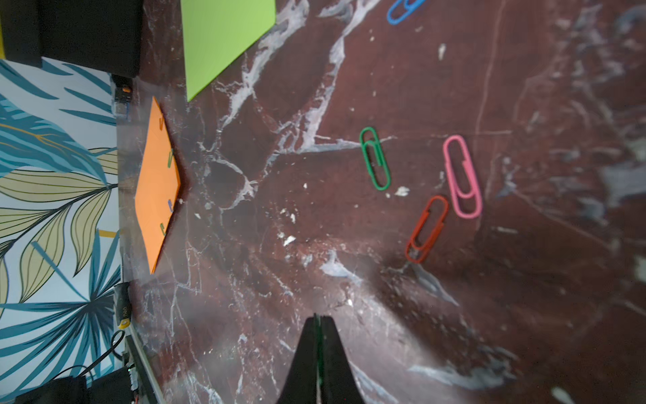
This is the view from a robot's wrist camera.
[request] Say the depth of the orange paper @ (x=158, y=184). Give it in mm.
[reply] About 319 mm.
